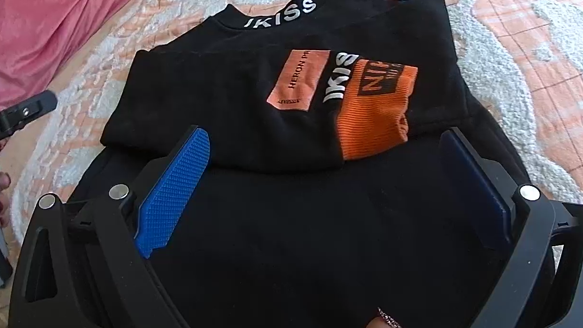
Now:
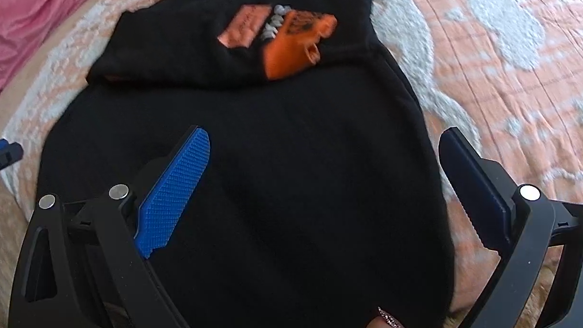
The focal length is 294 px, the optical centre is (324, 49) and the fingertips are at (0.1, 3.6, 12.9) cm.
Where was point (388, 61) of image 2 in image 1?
[493, 128]
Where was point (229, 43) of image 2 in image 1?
[281, 104]
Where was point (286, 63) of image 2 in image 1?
[368, 140]
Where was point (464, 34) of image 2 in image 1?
[559, 79]
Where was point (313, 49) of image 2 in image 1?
[403, 121]
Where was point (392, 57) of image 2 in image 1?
[494, 121]
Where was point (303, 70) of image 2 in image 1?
[391, 148]
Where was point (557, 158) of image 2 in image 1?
out of view
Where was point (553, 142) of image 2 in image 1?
out of view
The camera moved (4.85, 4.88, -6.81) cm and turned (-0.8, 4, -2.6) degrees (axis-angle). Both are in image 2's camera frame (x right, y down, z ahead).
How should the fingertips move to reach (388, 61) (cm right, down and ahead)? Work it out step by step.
Match in image 1: (493, 128)
Lens distortion: too large to triangulate
Estimated depth: about 25.5 cm
Right of the camera: about 5.7 cm
Down from the camera: about 1.1 cm
Offset = (right, down, depth) - fingertips = (5.7, 1.1, 25.5) - (0.1, 3.6, 12.9) = (5.6, -2.5, 12.6) cm
Between the fingers? no
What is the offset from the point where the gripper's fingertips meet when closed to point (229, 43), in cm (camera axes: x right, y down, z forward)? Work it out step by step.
Match in image 1: (281, 104)
Lens distortion: small
Without the rotation = (281, 104) rotated by (0.8, -4, 2.6) degrees = (258, 98)
Parallax in y = 98 - 43 = 55 px
Pixels from centre = 98 - 49 = 49 px
Depth = (focal length * move down - pixels from centre * move ahead) / parallax = (294 * 4.88 - 49 * (-6.81)) / 55 = (1434.72 - (-333.69)) / 55 = 1768.41 / 55 = 32.2 cm
Right of the camera: about -10.9 cm
Down from the camera: about -0.7 cm
Offset = (right, down, depth) - fingertips = (-10.9, -0.7, 32.2) - (0.1, 3.6, 12.9) = (-11.0, -4.3, 19.3) cm
Between the fingers? no
